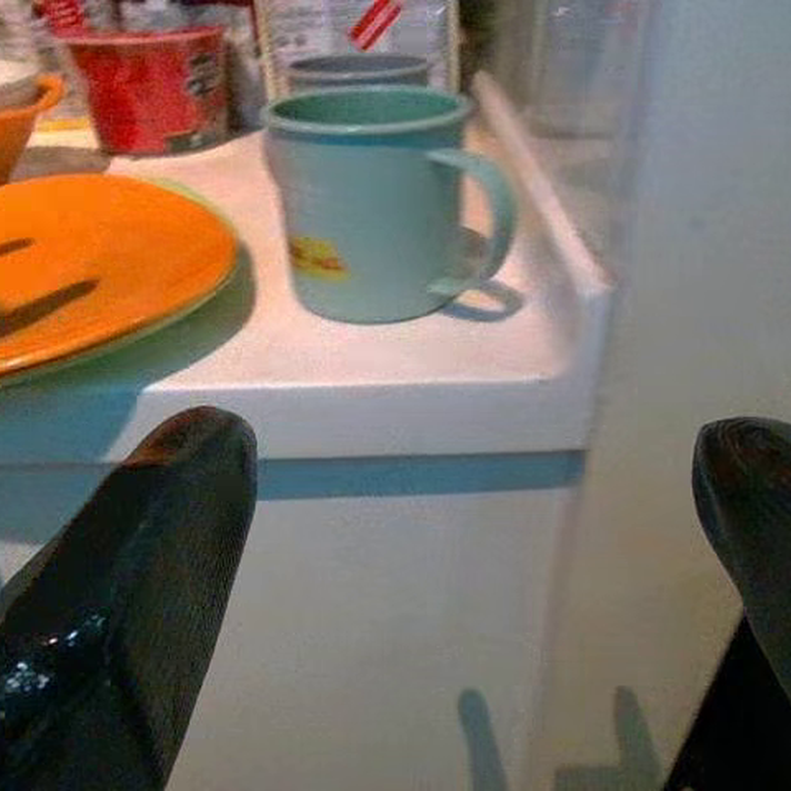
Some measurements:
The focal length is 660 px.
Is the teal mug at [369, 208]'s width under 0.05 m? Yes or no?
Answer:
no
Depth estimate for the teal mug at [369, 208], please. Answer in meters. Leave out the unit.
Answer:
0.249
